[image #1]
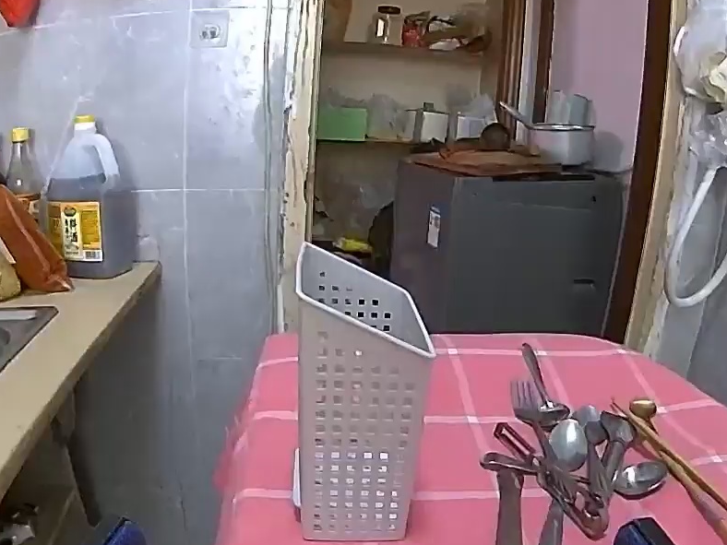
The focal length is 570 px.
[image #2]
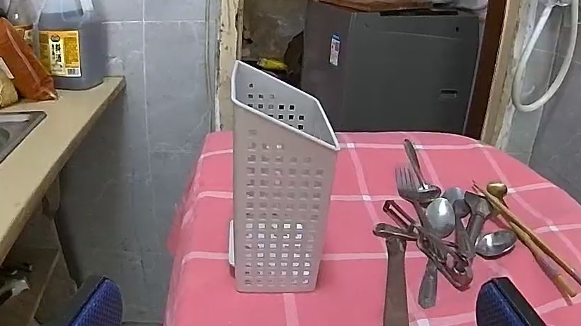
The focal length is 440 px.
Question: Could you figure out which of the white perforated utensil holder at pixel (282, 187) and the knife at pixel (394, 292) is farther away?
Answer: The knife

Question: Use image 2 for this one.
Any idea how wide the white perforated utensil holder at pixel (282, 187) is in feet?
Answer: 0.2ft

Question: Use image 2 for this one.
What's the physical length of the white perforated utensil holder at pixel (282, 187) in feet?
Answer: 0.6ft

